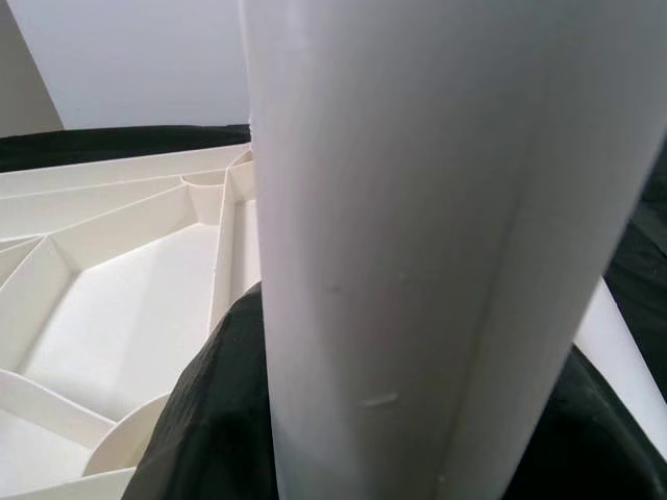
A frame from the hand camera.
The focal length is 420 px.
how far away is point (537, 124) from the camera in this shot Approx. 4.1cm
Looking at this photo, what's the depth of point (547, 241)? Approx. 4.7cm
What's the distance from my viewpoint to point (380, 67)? Approx. 4.1cm
